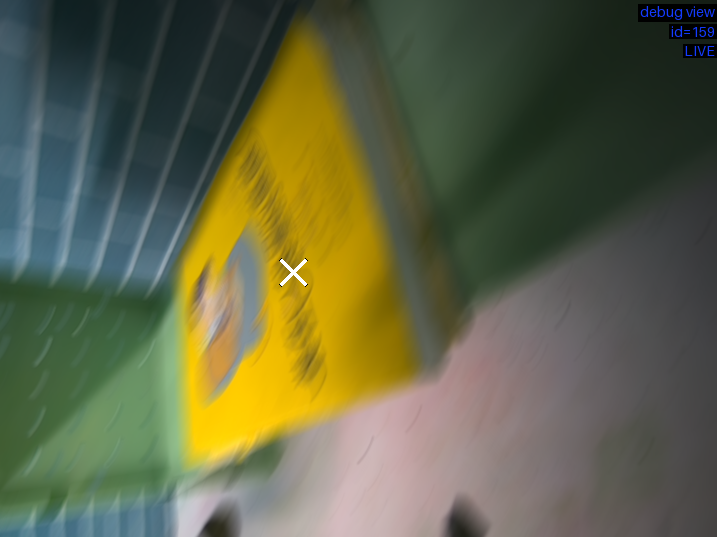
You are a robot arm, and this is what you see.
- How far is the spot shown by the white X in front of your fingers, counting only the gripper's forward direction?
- roughly 10.8 centimeters
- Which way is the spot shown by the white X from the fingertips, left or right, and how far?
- 1.5 centimeters left
